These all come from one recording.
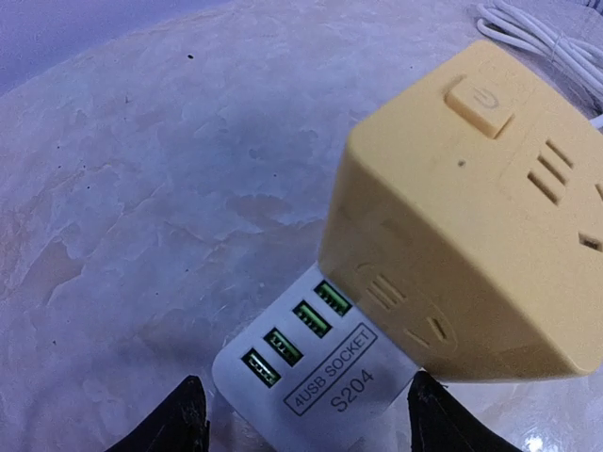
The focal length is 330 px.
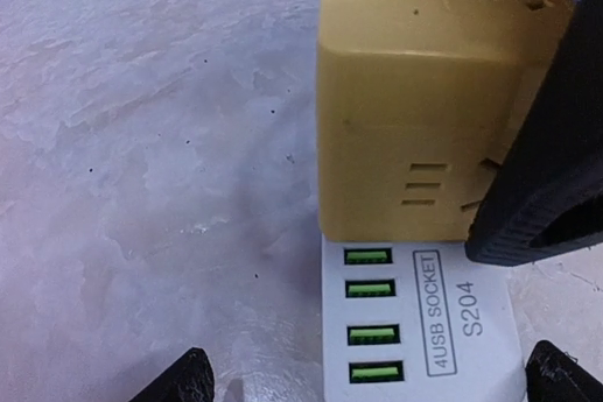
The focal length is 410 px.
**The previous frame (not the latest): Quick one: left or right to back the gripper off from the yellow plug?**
Left.

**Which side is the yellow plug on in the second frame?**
Right.

